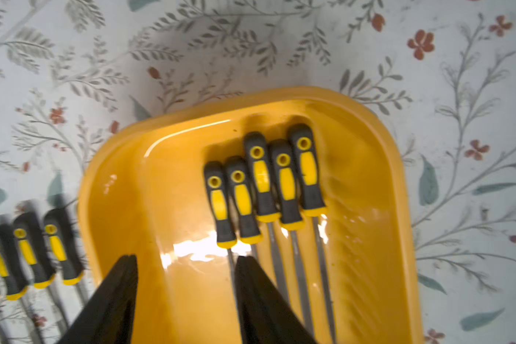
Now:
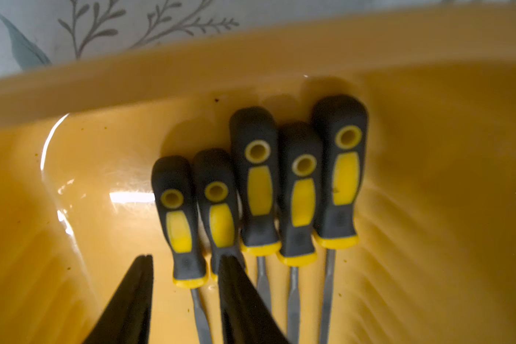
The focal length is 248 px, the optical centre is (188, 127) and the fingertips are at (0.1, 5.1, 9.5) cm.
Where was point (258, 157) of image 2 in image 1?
[258, 155]
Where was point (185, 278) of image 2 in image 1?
[223, 241]
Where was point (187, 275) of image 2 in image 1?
[225, 238]
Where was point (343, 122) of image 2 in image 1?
[299, 135]
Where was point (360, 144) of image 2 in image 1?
[311, 147]
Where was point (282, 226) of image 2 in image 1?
[279, 201]
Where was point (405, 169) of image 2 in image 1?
[340, 160]
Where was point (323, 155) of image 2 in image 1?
[293, 154]
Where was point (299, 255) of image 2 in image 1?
[293, 222]
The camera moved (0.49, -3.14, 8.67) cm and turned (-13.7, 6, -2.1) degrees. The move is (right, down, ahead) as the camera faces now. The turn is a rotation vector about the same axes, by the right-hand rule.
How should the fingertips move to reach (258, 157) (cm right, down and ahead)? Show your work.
In image 1: (258, 155)
Lens distortion: small
With the camera's turn undone = (258, 155) rotated by (13.7, -6, 2.1) degrees = (231, 97)
Parallax in y = 97 - 157 = -60 px
Pixels from centre = 97 - 127 = -30 px
Depth = (focal length * move down - pixels from centre * move ahead) / parallax = (248 * (-3.14) - (-30) * 8.67) / (-60) = (-778.72 - (-260.1)) / (-60) = -518.62 / (-60) = 8.6 cm
Right of the camera = (x - centre x) * depth / focal length = (258 - 188) * 8.6 / 248 = 2.4 cm
Down from the camera = (y - centre y) * depth / focal length = (157 - 127) * 8.6 / 248 = 1.0 cm
Offset = (right, down, depth) - fingertips = (2.4, 1.0, 8.6) - (0.1, 5.1, 9.5) = (2.3, -4.1, -0.9) cm
Between the fingers? no
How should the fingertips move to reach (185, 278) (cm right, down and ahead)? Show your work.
In image 1: (223, 241)
Lens distortion: small
With the camera's turn undone = (223, 241) rotated by (13.7, -6, 2.1) degrees = (192, 175)
Parallax in y = 175 - 278 = -103 px
Pixels from centre = 175 - 127 = 48 px
Depth = (focal length * move down - pixels from centre * move ahead) / parallax = (248 * (-3.14) - 48 * 8.67) / (-103) = (-778.72 - 416.16) / (-103) = -1194.88 / (-103) = 11.6 cm
Right of the camera ~ -0.1 cm
Down from the camera ~ 6.6 cm
Offset = (right, down, depth) - fingertips = (-0.1, 6.6, 11.6) - (0.1, 5.1, 9.5) = (-0.2, 1.5, 2.1) cm
Between the fingers? no
